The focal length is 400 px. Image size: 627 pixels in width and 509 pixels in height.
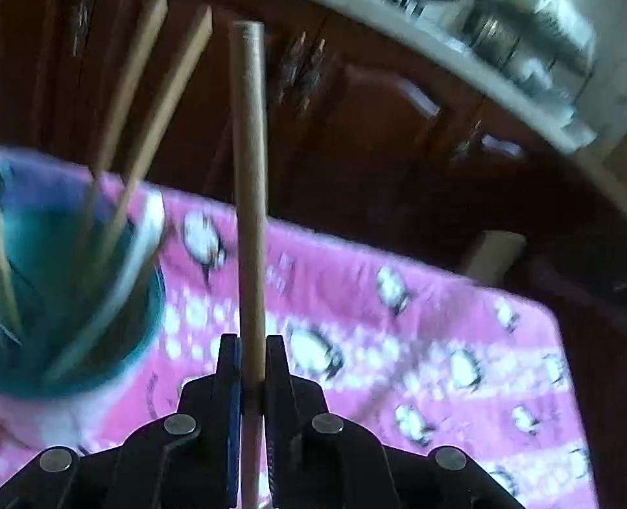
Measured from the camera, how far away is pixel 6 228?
160 millimetres

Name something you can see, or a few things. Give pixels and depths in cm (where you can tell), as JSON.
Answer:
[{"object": "teal utensil cup", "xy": [39, 283], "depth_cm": 17.4}, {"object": "chopstick", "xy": [249, 192]}, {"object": "pink cloth", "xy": [383, 321], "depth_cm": 38.8}]

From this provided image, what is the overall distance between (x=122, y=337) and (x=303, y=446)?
0.406 ft

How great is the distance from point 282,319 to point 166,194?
5.83 inches

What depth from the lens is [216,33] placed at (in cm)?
60.0

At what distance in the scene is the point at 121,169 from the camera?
0.74 m

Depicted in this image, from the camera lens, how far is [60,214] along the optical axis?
181mm

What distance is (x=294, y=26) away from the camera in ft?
2.03

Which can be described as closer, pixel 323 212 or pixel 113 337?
pixel 113 337

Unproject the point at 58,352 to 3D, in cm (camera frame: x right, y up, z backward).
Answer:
(-12.5, -5.0, -16.5)

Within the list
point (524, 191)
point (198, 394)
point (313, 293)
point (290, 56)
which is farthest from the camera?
point (524, 191)

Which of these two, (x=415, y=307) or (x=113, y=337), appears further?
(x=415, y=307)

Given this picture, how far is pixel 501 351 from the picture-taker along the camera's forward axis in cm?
44.8

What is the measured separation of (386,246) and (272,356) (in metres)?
0.95

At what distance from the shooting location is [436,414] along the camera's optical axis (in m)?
0.36

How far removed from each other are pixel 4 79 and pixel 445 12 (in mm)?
1297

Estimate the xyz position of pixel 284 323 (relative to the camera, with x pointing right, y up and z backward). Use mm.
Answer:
(-25, -60, -345)

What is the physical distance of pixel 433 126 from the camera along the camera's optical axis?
0.81 m
